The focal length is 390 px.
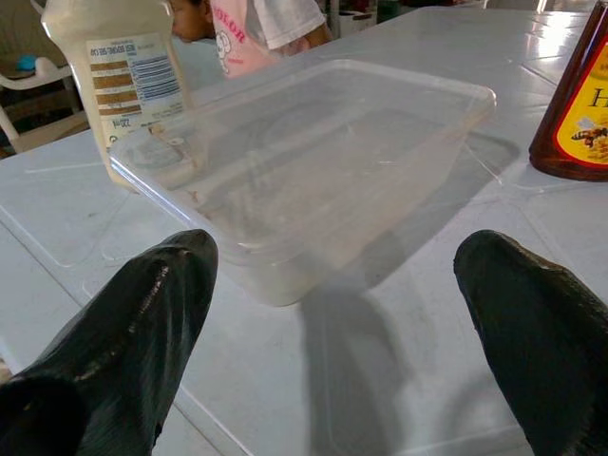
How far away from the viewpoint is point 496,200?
0.222 m

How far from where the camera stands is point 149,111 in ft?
0.756

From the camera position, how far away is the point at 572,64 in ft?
0.715

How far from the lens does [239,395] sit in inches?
5.27

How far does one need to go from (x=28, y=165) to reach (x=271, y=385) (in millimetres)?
285

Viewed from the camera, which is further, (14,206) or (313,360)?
(14,206)

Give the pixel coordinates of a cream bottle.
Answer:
[115,66]

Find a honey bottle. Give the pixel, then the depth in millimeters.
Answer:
(579,105), 219 millimeters

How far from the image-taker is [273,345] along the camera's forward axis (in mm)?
150

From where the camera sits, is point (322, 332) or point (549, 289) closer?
point (549, 289)

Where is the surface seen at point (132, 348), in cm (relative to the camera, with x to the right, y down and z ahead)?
(-2.7, 2.0, 6.1)

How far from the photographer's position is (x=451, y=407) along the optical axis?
0.418 feet

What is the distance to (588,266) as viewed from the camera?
17.9cm

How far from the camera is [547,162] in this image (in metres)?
0.241

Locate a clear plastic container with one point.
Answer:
(313,161)

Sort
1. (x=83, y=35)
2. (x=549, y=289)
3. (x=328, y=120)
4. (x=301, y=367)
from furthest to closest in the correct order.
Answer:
(x=328, y=120), (x=83, y=35), (x=301, y=367), (x=549, y=289)

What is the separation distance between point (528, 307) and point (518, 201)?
16.9 cm

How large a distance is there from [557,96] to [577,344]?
222 mm

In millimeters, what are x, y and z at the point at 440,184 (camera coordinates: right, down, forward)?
(83, -23, 235)
